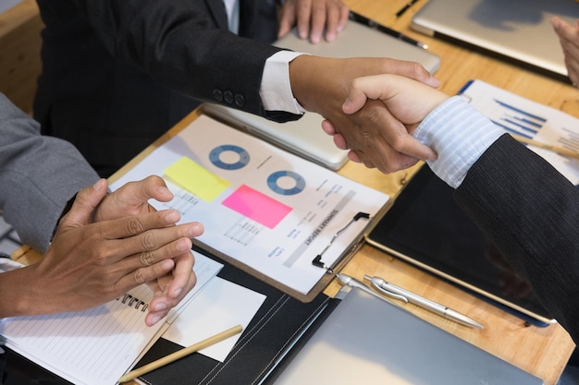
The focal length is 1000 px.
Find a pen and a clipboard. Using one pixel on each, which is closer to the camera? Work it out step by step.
Pen: pixel (180, 354), depth ≈ 98.9 cm
Clipboard: pixel (289, 203), depth ≈ 114.2 cm
Depths: 98.9 < 114.2
Closer: pen
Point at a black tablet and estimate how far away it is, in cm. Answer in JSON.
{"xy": [451, 246], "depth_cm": 109.1}
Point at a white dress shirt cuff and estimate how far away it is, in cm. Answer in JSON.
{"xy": [456, 138], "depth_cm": 102.1}
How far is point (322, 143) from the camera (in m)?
1.20
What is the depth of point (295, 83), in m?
1.17
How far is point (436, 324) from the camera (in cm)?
102.7
